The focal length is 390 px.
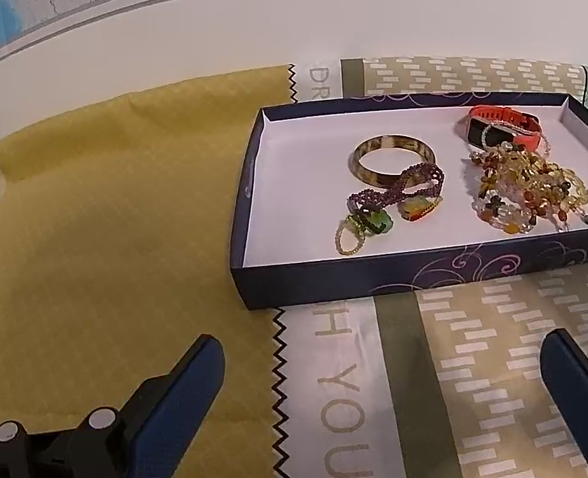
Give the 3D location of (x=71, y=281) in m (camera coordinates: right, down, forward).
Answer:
(-0.161, 0.030, 0.246)

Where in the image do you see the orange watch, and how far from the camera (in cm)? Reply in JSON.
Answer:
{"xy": [506, 125], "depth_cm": 26.5}

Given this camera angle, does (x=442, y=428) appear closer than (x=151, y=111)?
Yes

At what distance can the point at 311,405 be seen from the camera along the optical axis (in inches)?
6.42

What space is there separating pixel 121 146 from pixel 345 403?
36.8 cm

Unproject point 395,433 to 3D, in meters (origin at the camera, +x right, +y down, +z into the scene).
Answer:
(0.039, 0.083, 0.146)

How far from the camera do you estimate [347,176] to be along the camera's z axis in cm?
27.9

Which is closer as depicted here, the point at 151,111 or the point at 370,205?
the point at 370,205

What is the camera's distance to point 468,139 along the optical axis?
29.1 centimetres

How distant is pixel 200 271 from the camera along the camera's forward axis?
23.6 centimetres

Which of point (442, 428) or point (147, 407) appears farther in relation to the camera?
point (442, 428)

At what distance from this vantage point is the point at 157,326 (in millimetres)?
209

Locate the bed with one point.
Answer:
[574, 324]

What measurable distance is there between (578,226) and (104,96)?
0.488 metres

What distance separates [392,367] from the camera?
170 millimetres

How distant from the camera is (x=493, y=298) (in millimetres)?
186

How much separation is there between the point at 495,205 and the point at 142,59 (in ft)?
1.254

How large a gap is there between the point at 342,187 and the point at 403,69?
17.8 cm

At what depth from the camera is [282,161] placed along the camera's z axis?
306mm
